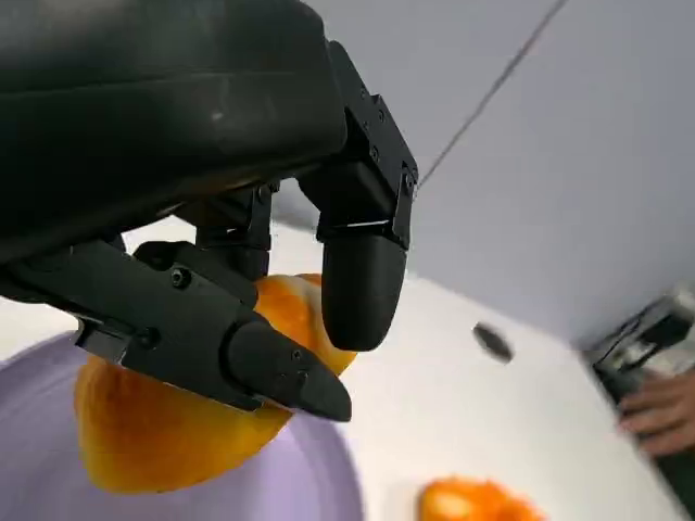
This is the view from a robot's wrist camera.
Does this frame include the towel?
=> no
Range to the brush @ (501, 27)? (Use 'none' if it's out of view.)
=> none
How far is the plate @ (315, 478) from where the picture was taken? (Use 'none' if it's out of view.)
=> 24.0 centimetres
